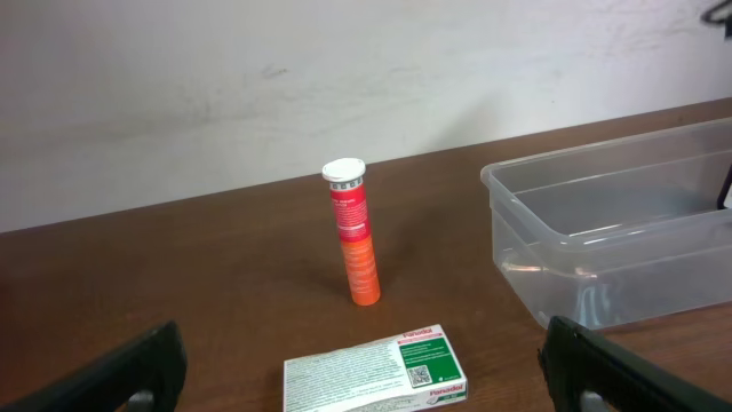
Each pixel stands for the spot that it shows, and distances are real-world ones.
distance from the point at x=381, y=171 to the point at x=669, y=243 is roughly 42cm
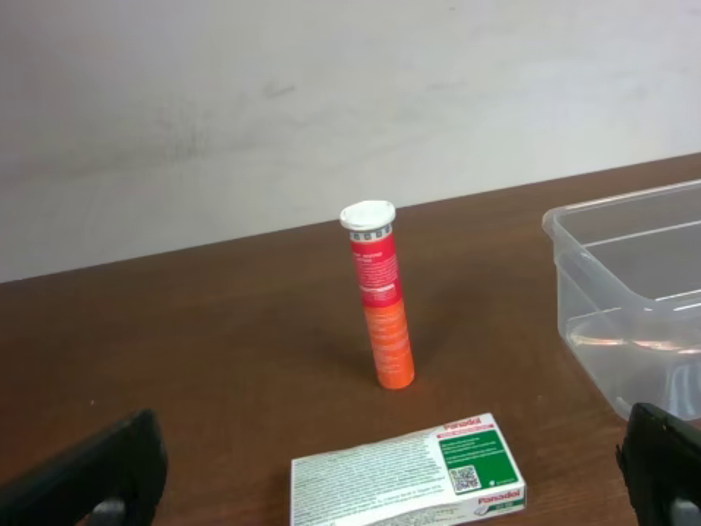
distance from the point at x=147, y=164 to the point at x=111, y=246 is roughly 13cm
